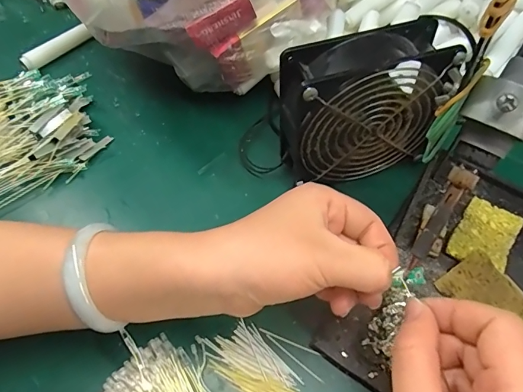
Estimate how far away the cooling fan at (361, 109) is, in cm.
30.9
